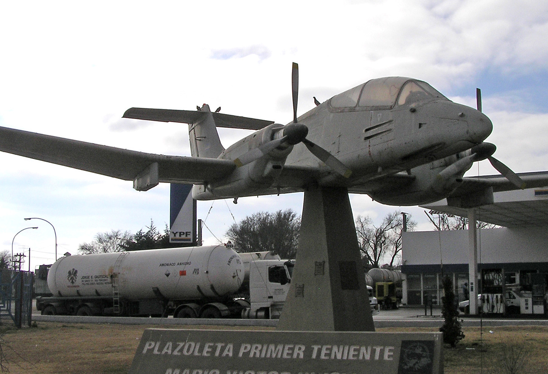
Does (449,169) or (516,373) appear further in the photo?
(449,169)

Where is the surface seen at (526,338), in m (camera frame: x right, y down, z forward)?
(7.39, 4.41, 16.29)

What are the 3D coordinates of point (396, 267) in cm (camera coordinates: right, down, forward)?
(1480, 977, 6779)

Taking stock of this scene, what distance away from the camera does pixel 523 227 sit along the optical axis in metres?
35.5

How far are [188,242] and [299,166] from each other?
30.3 metres

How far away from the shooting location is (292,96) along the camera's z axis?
11.4 metres

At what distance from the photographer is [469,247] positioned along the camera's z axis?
106 feet

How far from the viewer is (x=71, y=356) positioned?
14.5m

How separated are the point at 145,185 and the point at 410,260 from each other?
30.9 m

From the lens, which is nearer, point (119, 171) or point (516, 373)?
point (516, 373)

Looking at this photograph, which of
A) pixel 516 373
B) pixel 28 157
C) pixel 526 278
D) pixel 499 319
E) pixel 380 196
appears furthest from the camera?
pixel 526 278

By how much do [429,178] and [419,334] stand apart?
6.20 m

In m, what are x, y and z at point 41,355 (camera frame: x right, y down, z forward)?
(-6.07, 4.40, 14.80)

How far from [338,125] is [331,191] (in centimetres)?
171

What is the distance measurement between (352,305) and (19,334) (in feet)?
46.0

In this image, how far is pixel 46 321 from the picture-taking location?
27395 mm

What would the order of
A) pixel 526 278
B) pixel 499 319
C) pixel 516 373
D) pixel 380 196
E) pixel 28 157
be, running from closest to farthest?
1. pixel 516 373
2. pixel 28 157
3. pixel 380 196
4. pixel 499 319
5. pixel 526 278

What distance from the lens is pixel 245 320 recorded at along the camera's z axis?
2264 cm

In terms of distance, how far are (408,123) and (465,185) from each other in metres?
4.25

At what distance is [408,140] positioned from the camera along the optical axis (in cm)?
1035

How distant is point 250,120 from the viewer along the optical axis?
17.5m

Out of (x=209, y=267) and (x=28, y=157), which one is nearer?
(x=28, y=157)

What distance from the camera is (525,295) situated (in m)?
28.3
